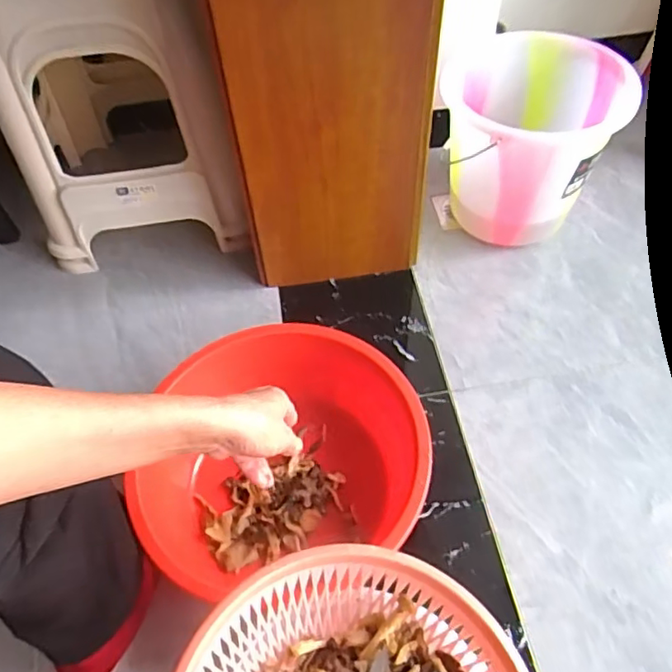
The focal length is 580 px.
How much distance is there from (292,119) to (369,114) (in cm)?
10.3

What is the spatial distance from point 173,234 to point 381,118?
0.51 meters

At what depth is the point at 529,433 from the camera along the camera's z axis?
0.86 metres

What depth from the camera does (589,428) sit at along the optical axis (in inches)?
33.64

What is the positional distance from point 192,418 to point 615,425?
677 mm

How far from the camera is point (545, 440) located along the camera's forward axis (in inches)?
33.53

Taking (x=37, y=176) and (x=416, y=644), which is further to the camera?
(x=37, y=176)

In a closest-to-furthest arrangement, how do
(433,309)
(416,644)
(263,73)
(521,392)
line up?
(416,644)
(263,73)
(521,392)
(433,309)

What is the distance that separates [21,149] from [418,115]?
64.0 centimetres

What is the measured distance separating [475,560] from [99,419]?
0.56 m

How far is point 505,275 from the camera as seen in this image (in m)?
1.05

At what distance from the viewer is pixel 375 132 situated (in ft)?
2.59

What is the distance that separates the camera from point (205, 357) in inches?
31.48

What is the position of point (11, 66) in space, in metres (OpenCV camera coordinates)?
(-0.451, -0.374, 0.799)

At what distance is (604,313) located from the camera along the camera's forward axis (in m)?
0.98

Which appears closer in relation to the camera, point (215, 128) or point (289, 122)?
point (289, 122)

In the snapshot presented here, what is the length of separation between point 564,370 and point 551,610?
1.205ft

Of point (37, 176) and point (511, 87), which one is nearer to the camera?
point (37, 176)

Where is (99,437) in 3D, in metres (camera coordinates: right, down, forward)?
(-0.158, 0.068, 0.385)

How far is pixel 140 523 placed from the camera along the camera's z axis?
65.8 centimetres

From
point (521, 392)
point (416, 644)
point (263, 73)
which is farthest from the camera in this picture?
point (521, 392)

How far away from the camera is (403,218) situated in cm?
95.2

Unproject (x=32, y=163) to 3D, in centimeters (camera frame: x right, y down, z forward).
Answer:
(-49.9, -28.3, 94.7)
